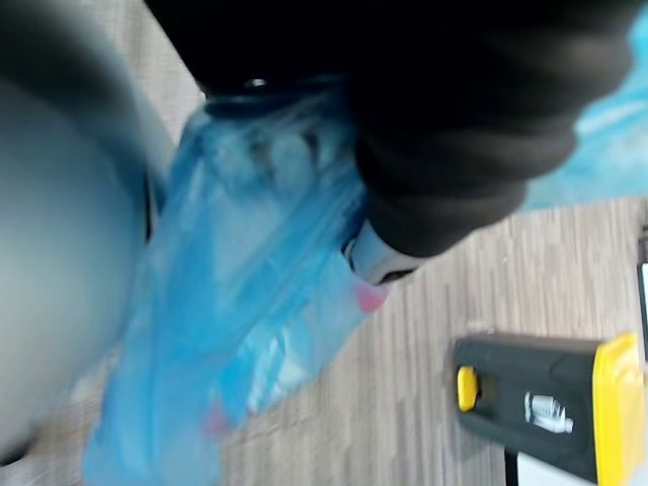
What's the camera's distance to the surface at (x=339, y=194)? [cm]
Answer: 8.0
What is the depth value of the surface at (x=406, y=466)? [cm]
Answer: 85.7
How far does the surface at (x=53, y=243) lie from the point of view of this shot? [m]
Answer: 0.104
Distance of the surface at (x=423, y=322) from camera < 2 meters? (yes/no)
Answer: yes
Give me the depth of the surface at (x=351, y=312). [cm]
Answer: 14.7
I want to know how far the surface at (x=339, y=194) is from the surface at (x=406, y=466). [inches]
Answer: 39.8
